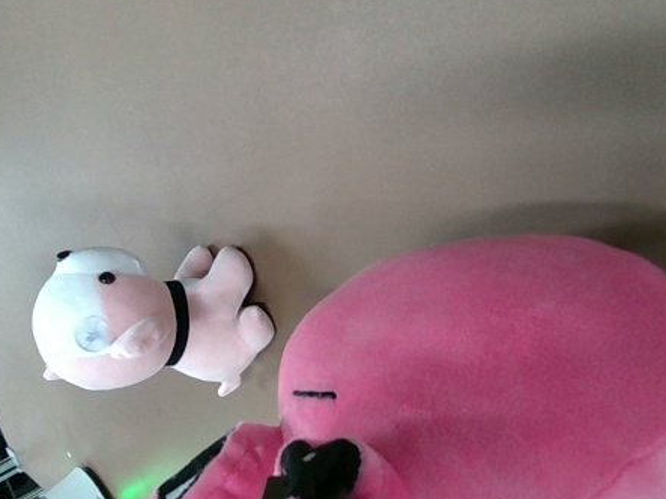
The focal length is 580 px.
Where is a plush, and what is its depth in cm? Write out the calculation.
Pixel: (110, 323)
Opposite edges: (32, 320), (271, 320)
Size in pixels = 271 - 32 = 239 px
Real size ≈ 18.7 cm
Distance from the camera = focal length * real size / size in pixels = 580 * 18.7 / 239 = 45.4 cm
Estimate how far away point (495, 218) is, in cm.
33.5
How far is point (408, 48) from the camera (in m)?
0.332
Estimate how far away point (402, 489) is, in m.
0.154
